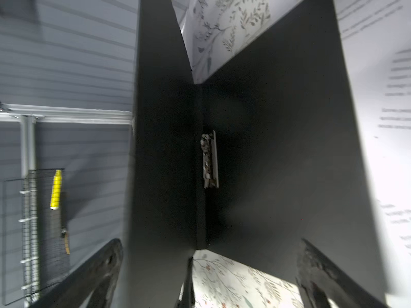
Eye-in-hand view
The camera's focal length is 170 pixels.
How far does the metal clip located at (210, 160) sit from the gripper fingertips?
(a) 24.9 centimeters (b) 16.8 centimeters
a
